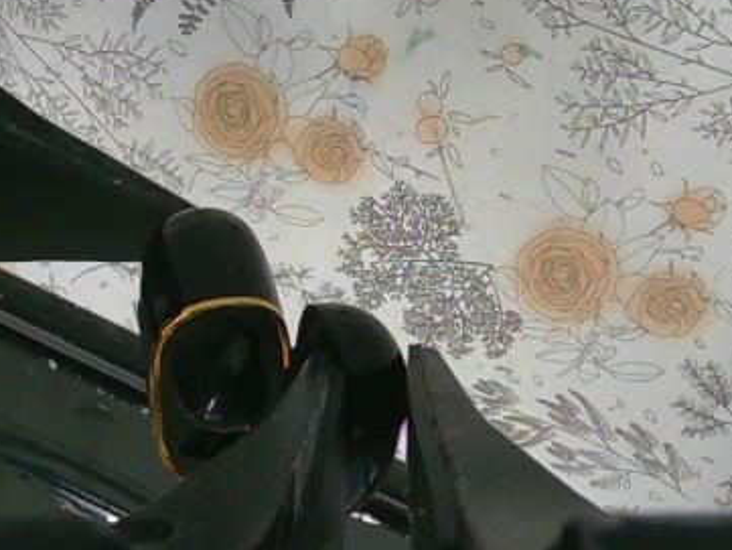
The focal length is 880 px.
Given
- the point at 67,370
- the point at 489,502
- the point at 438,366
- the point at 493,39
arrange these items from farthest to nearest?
the point at 67,370
the point at 493,39
the point at 438,366
the point at 489,502

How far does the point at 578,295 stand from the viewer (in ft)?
1.144

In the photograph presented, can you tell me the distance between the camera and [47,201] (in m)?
0.169

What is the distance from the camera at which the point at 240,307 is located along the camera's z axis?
13.7 cm

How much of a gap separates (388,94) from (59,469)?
0.808 feet

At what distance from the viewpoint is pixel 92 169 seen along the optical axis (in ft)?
0.543

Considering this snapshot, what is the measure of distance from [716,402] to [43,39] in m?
0.315

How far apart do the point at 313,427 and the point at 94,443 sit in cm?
34.8

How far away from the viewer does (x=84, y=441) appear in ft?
1.395

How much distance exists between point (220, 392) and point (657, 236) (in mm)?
240

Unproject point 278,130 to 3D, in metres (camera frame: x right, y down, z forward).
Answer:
(-0.035, -0.059, 0.357)

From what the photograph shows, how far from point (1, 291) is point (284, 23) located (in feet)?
0.618

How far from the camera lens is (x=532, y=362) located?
1.188ft

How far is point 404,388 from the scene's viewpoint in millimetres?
139

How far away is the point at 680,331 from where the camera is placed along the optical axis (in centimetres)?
34.4

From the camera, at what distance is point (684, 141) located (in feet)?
1.057

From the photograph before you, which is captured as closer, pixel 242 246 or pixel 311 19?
pixel 242 246

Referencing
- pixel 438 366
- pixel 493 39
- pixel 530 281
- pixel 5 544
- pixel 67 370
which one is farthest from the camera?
pixel 67 370

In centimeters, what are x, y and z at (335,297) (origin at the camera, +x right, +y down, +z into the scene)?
(-1.3, 0.9, 37.4)

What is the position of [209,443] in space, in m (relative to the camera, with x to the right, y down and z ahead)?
(-0.025, 0.027, 0.142)

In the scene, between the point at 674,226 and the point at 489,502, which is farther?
the point at 674,226

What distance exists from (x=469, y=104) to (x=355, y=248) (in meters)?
0.076

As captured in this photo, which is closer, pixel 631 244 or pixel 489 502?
pixel 489 502
